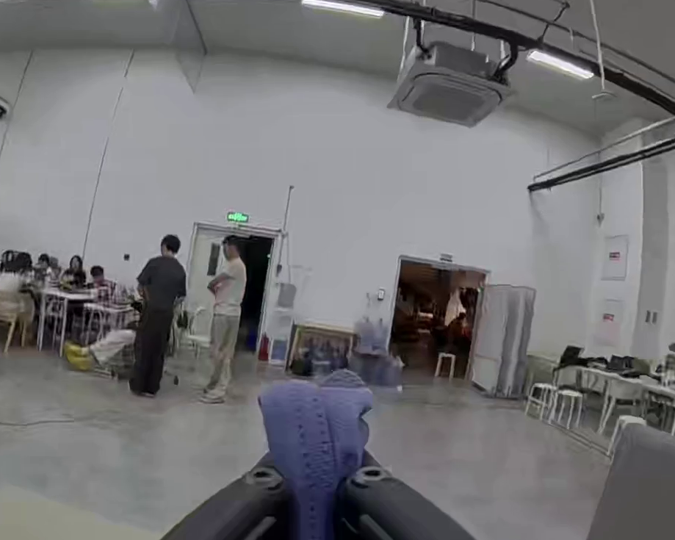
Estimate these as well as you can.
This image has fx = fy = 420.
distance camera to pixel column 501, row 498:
8.7 feet
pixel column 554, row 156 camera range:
24.4 feet
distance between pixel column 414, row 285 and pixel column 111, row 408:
18.3 feet
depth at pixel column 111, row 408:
10.4 feet
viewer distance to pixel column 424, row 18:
10.1 feet
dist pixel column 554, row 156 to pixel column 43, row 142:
32.5 feet
